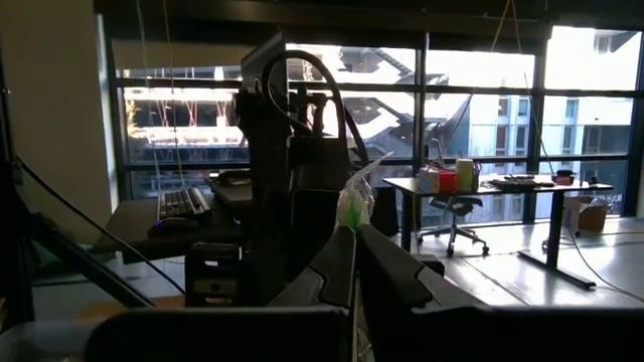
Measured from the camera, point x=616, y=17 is 380 cm away.
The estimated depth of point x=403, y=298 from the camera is 6 cm.
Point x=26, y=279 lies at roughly 46 cm from the camera.
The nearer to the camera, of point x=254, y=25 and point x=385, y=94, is point x=254, y=25.
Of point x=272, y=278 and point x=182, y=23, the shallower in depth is point x=272, y=278.
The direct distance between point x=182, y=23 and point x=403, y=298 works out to 339 cm.
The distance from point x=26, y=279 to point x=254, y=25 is 300 cm.
